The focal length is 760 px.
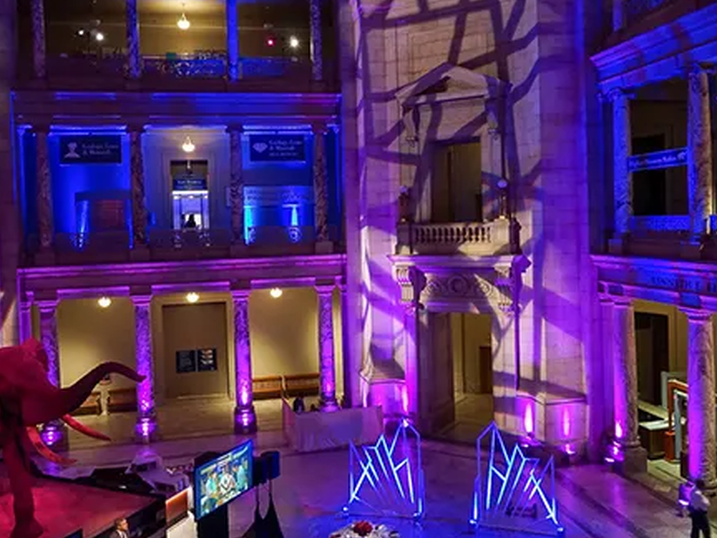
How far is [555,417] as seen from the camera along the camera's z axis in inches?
718

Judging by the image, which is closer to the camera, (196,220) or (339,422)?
(339,422)

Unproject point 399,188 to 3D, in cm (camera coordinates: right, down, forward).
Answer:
(107, -215, 2005)

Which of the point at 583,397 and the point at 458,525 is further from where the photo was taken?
the point at 583,397

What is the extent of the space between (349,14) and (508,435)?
12045 millimetres

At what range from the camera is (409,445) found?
19.9 meters

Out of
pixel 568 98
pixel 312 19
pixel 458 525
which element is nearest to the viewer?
pixel 458 525

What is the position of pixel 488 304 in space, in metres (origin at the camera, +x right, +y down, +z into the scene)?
(3.23, 0.86, 19.01)

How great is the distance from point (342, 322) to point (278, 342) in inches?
158

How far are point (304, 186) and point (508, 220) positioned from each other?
8654mm

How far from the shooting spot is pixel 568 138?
18.0 meters

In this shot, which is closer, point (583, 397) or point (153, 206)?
point (583, 397)

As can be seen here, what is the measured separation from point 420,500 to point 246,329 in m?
7.85

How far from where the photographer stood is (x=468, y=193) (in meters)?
23.1

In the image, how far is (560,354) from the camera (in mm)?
18319

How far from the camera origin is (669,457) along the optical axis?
1901 cm

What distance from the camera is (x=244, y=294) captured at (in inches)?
858

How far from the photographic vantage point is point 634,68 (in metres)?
16.4

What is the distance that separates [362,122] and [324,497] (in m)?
9.46

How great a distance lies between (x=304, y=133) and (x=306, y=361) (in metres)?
7.99

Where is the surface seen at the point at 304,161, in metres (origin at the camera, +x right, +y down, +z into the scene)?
(-1.72, -3.44, 24.24)

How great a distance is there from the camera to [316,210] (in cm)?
2250

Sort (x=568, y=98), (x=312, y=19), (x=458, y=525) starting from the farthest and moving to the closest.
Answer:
1. (x=312, y=19)
2. (x=568, y=98)
3. (x=458, y=525)
